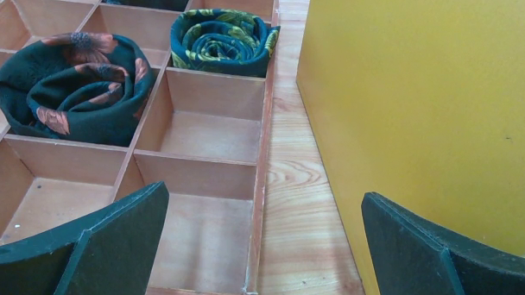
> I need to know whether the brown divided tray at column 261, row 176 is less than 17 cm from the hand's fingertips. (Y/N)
Y
